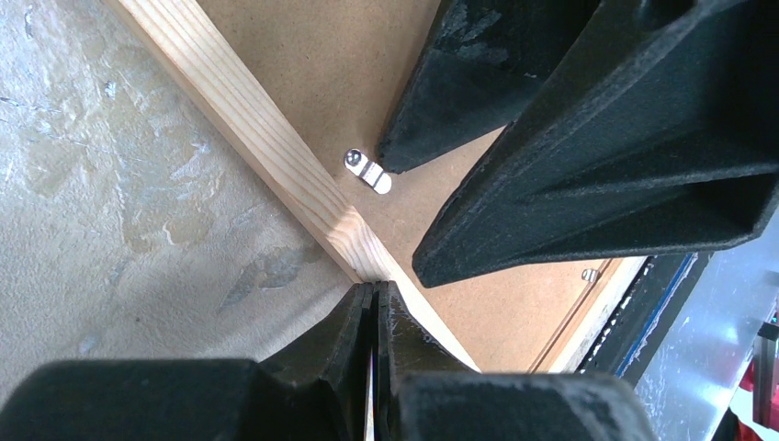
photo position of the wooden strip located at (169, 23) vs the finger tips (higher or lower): higher
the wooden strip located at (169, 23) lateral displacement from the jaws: 2 inches to the left
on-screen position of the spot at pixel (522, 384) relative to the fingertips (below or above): below
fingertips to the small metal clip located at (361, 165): 2 inches
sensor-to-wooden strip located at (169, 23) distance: 4 inches
